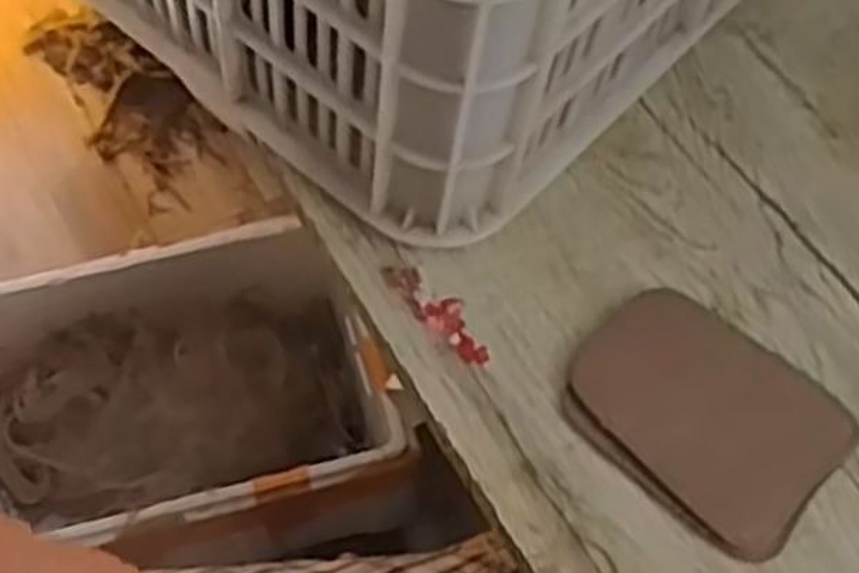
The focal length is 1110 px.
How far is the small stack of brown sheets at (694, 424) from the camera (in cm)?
50.5
